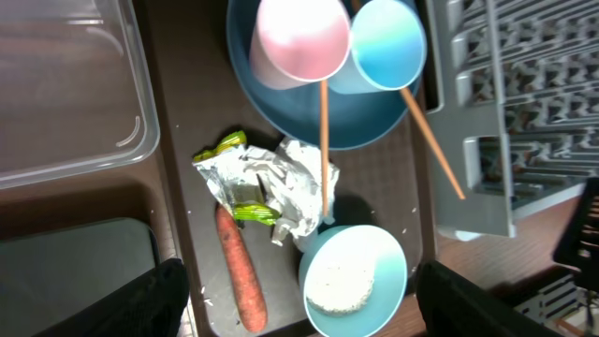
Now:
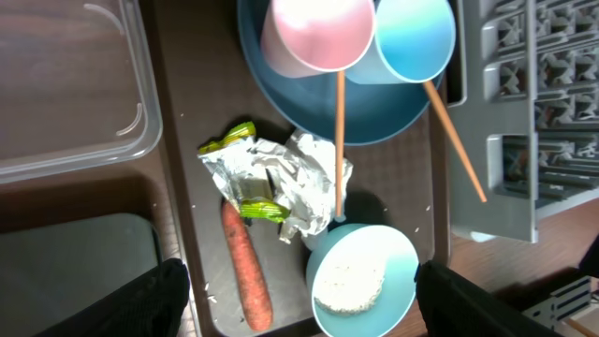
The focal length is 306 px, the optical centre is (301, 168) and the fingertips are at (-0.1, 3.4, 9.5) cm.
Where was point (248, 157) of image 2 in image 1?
[240, 164]
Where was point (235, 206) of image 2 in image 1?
[228, 210]
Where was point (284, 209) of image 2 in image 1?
[275, 212]
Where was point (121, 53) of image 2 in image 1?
[120, 71]
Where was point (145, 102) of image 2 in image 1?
[144, 113]
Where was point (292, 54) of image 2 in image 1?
[277, 68]
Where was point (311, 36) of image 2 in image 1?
[294, 51]
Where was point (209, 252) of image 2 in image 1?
[204, 256]
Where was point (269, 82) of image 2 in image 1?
[257, 94]
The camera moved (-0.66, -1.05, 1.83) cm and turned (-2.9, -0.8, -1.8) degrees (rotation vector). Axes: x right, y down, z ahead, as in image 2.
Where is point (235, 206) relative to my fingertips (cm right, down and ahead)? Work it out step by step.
In image 1: (228, 210)
Lens distortion: small
Without the rotation = (228, 210) rotated by (2.9, 0.8, 1.8) degrees = (232, 192)
Disparity in y = 192 - 206 = -14 px
Pixels from centre = 192 - 168 = 24 px
Depth = (focal length · move down - pixels from centre · move ahead) / disparity = (306 · (-1.05) - 24 · 1.83) / (-14) = (-321.3 - 43.92) / (-14) = -365.22 / (-14) = 26.1 cm
Right of the camera = (x - centre x) · depth / focal length = (235 - 301) · 26.1 / 306 = -5.6 cm
Down from the camera = (y - centre y) · depth / focal length = (206 - 168) · 26.1 / 306 = 3.2 cm
Offset = (right, down, depth) - fingertips = (-5.6, 3.2, 26.1) - (-0.1, 3.4, 9.5) = (-5.5, -0.2, 16.6) cm
Would closing now pinch that exact spot? no
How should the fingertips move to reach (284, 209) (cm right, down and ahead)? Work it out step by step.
In image 1: (275, 212)
Lens distortion: small
Without the rotation = (275, 212) rotated by (2.9, 0.8, 1.8) degrees = (278, 195)
Disparity in y = 195 - 209 = -14 px
Pixels from centre = 195 - 168 = 27 px
Depth = (focal length · move down - pixels from centre · move ahead) / disparity = (306 · (-1.05) - 27 · 1.83) / (-14) = (-321.3 - 49.41) / (-14) = -370.71 / (-14) = 26.5 cm
Right of the camera = (x - centre x) · depth / focal length = (284 - 301) · 26.5 / 306 = -1.5 cm
Down from the camera = (y - centre y) · depth / focal length = (209 - 168) · 26.5 / 306 = 3.6 cm
Offset = (right, down, depth) - fingertips = (-1.5, 3.6, 26.5) - (-0.1, 3.4, 9.5) = (-1.4, 0.2, 17.0) cm
Would closing now pinch that exact spot? no
